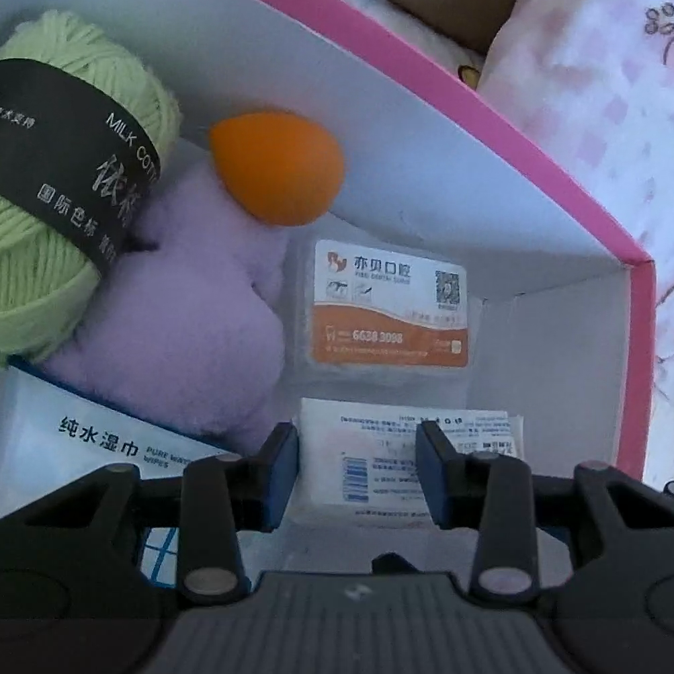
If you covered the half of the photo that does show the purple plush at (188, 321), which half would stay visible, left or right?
right
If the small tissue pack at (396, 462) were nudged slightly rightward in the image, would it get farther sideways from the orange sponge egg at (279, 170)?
yes
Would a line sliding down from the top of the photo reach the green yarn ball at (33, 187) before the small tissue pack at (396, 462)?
yes
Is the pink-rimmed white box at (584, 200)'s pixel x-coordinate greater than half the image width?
yes
